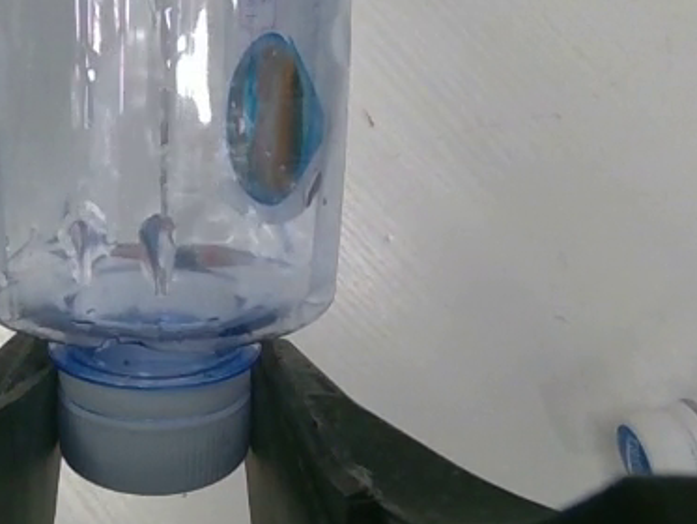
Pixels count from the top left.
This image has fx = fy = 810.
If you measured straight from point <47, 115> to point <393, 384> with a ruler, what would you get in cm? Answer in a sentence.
As the crow flies, point <47, 115> to point <393, 384> is 24 centimetres.
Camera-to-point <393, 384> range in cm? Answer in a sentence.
From the viewpoint of this photo, point <393, 384> is 33 centimetres away.
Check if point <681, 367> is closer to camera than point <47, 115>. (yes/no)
no
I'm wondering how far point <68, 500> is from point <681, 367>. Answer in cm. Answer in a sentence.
The straight-line distance between point <681, 367> and point <68, 500> is 25 centimetres.
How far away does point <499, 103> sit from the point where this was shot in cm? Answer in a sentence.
The estimated depth of point <499, 103> from the camera is 35 centimetres.
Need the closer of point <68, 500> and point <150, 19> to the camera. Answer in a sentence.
Between point <68, 500> and point <150, 19>, the lens is nearest to point <150, 19>.
